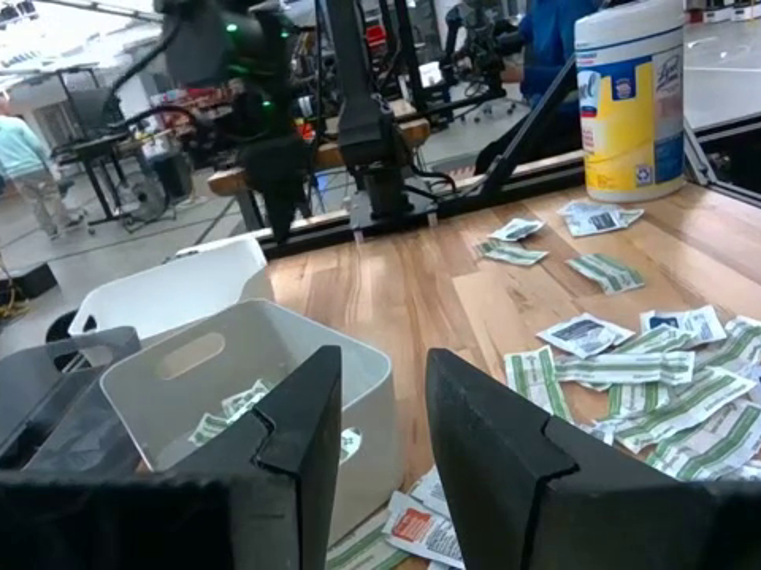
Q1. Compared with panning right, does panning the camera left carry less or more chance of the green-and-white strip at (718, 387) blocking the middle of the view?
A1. less

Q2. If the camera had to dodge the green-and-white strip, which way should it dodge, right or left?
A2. left

